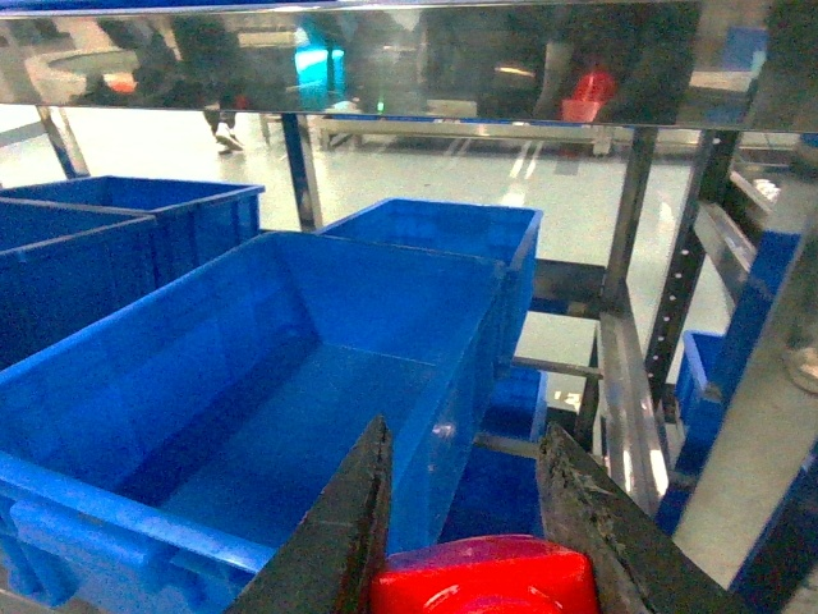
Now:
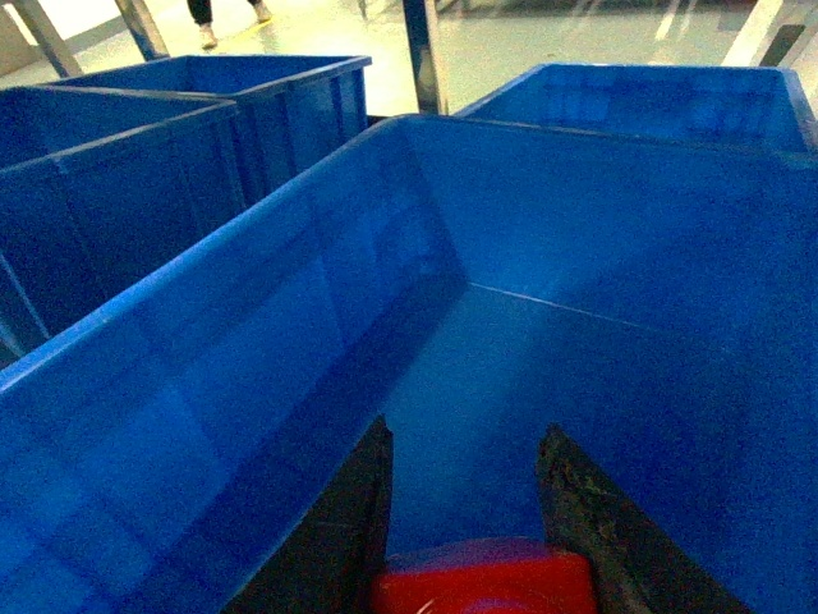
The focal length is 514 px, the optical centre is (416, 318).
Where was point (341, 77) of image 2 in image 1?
[240, 201]
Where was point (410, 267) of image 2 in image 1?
[281, 333]
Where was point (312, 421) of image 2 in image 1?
[204, 428]
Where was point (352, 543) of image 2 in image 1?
on the gripper
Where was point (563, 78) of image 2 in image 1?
[404, 209]
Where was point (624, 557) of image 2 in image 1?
on the gripper
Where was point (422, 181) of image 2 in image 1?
[288, 273]
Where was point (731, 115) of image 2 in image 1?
[514, 237]
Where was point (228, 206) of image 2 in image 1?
[142, 293]
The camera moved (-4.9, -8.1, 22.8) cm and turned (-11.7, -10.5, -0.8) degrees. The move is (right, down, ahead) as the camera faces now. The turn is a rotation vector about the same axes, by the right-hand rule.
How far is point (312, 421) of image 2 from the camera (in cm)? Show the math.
Same point in image 1: (204, 428)
Lens distortion: small
With the camera's turn undone = (204, 428) rotated by (11.7, 10.5, 0.8) degrees = (310, 316)
Disparity in y = 316 - 421 = -105 px
Pixels from centre = 316 - 318 = -2 px
Depth = (focal length * move down - pixels from centre * move ahead) / disparity = (514 * (-8.1) - (-2) * 22.8) / (-105) = (-4163.4 - (-45.6)) / (-105) = -4117.8 / (-105) = 39.2 cm
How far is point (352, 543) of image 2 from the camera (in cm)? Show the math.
Same point in image 1: it moves with the camera, so can't triangulate
Depth: about 6.7 cm
